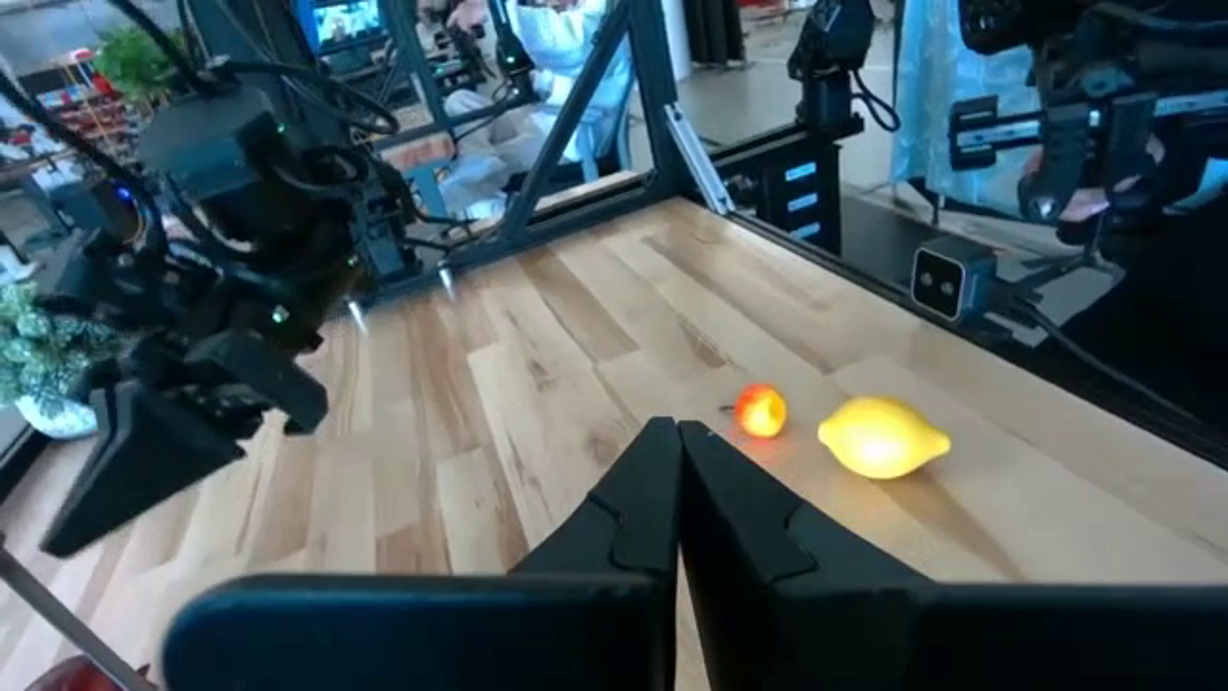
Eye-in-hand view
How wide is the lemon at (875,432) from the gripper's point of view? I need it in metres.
0.05 m.

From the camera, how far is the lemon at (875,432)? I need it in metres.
0.32 m.

